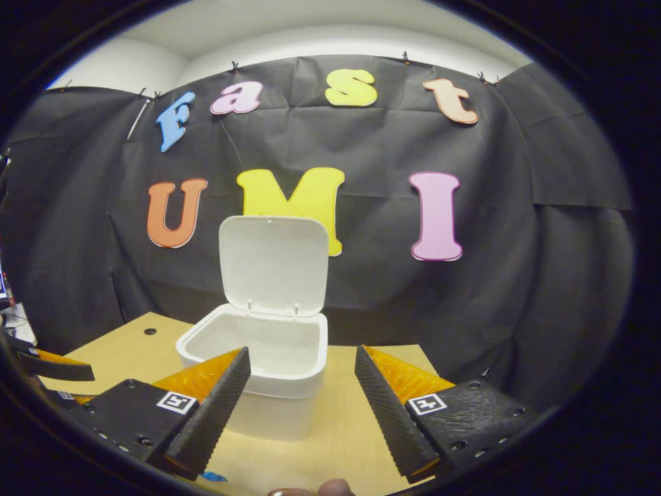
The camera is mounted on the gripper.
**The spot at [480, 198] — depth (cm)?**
Around 57.7 cm.

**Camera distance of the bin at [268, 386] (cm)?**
Its depth is about 19.9 cm.

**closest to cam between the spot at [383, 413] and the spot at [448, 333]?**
The spot at [383, 413] is closer to the camera.

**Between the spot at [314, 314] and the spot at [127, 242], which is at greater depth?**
The spot at [127, 242] is deeper.

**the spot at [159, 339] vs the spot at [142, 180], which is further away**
The spot at [142, 180], it's more distant.

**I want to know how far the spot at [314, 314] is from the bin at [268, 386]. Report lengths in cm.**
I get 19.4 cm.

